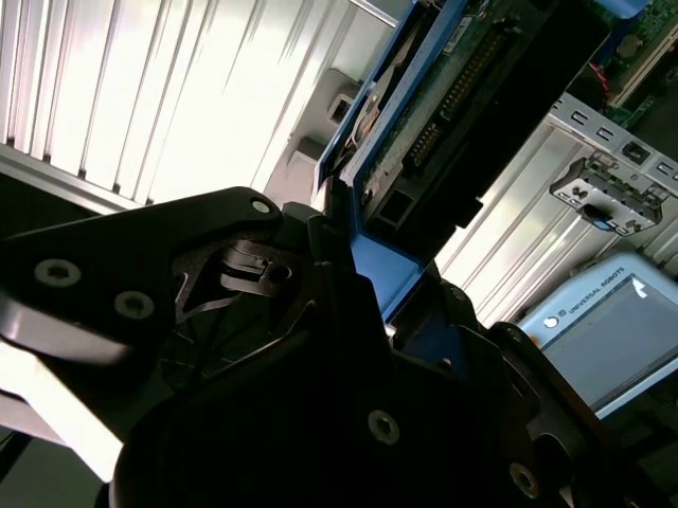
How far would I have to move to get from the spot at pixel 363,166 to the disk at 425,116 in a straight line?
3.6cm

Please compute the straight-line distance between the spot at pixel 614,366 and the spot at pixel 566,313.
13.7cm

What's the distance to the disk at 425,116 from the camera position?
12.2cm

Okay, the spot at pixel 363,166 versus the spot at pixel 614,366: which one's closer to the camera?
The spot at pixel 363,166

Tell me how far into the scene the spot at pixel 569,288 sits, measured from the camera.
50.4cm

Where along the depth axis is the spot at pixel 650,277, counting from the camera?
49.4cm

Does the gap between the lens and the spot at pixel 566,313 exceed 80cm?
No

